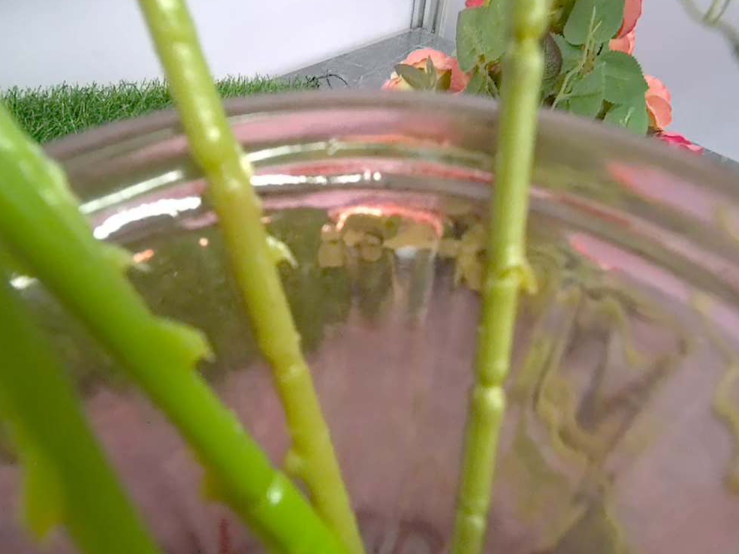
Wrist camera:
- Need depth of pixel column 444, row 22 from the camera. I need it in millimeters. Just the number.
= 705
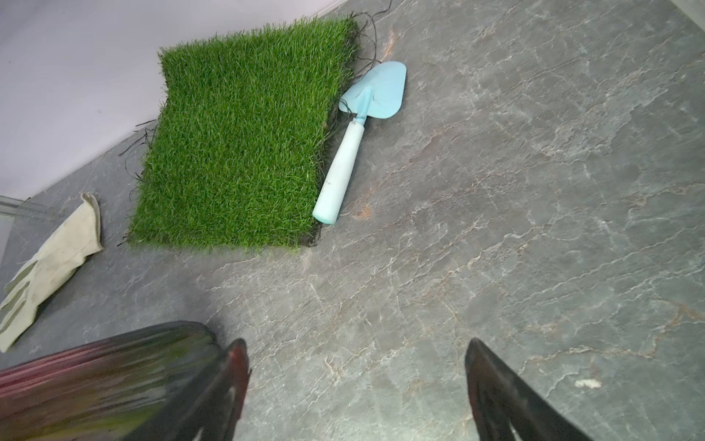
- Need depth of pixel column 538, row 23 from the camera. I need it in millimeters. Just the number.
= 243
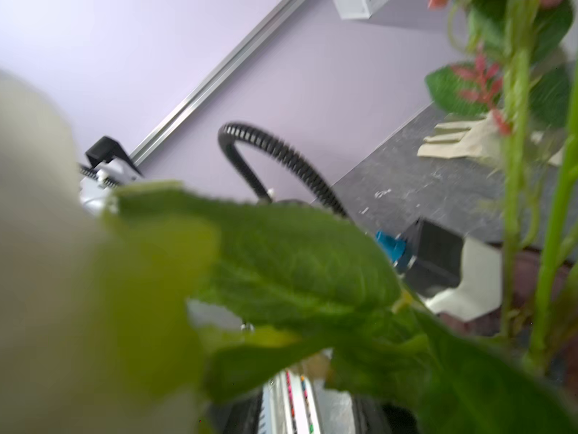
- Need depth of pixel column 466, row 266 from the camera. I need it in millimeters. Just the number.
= 116
